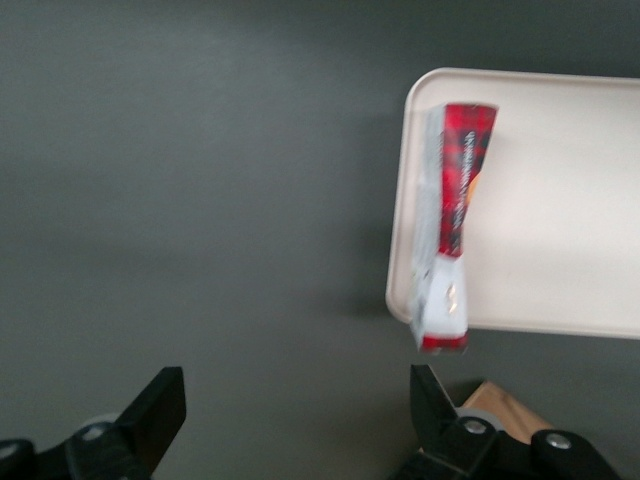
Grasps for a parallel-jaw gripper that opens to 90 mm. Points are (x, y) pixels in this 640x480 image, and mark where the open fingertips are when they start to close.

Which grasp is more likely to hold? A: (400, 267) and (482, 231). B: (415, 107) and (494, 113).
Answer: A

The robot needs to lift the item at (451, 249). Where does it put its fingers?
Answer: [[405, 223], [480, 226]]

